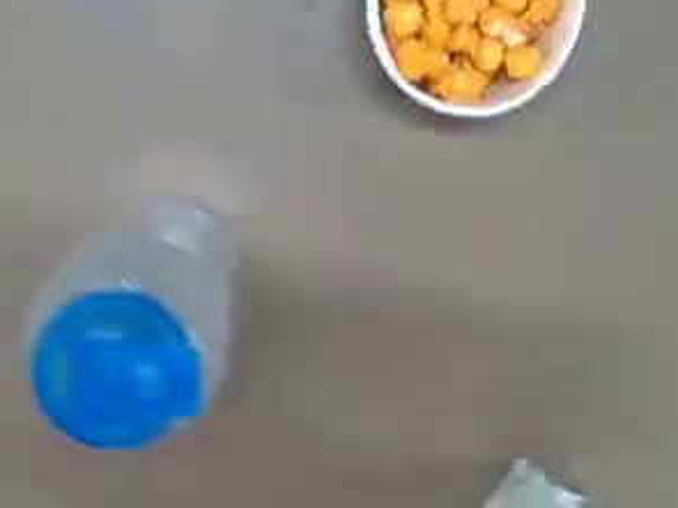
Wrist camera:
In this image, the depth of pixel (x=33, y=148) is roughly 55cm.
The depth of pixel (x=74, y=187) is 55cm.
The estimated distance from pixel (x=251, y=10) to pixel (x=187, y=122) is 8cm.
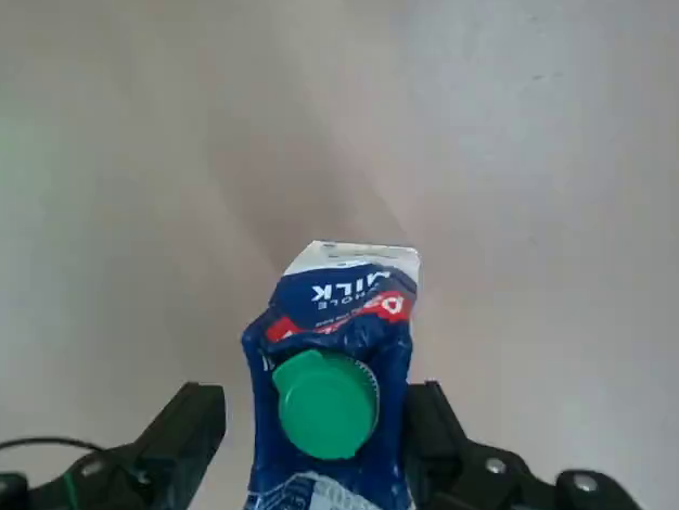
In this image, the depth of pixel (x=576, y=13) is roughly 26cm.
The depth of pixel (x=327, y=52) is 28cm.
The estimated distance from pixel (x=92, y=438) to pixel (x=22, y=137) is 27cm.
